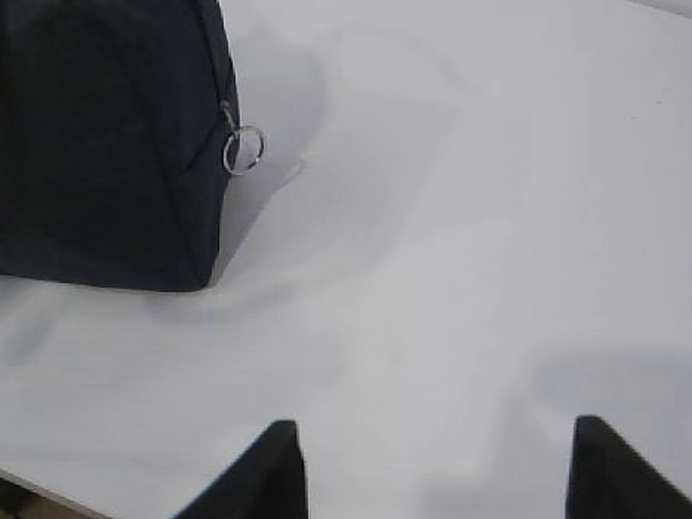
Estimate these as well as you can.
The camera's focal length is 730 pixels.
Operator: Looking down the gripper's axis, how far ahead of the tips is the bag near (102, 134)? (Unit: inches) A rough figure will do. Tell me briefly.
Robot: Approximately 10 inches.
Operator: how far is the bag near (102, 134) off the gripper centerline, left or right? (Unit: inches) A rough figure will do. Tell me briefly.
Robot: Best guess: 6 inches left.
